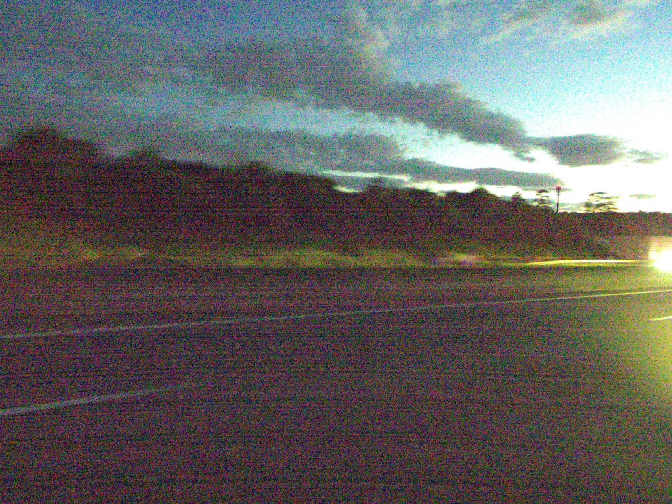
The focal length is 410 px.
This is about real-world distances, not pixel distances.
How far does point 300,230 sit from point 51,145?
20650 mm

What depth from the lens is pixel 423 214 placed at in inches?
1838

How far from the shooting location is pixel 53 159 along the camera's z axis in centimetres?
2837

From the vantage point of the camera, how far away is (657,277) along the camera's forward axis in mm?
22424

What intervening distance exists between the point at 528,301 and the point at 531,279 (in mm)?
3489

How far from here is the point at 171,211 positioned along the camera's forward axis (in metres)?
31.6

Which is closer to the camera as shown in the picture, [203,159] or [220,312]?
[220,312]

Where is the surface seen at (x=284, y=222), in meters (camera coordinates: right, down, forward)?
(-4.56, -2.48, 36.43)

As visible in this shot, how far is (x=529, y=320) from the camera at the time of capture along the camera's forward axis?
9.51 meters

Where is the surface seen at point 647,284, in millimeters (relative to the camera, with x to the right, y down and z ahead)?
(15535, 1550, 21411)

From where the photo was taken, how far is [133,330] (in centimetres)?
708

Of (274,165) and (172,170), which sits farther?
(274,165)

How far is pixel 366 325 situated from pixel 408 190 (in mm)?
46588

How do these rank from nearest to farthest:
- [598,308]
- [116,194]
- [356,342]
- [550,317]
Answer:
[356,342], [550,317], [598,308], [116,194]

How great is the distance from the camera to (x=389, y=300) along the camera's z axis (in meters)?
12.3

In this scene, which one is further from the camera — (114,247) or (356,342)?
(114,247)

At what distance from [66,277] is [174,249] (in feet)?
72.5

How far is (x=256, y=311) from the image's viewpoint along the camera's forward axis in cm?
963

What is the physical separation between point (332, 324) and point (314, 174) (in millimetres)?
34025

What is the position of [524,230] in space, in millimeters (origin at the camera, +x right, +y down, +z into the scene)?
(24872, -2679, 56082)

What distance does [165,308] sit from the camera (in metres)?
9.07

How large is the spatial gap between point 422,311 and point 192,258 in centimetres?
2148

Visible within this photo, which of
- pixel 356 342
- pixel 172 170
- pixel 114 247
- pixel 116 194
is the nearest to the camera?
pixel 356 342
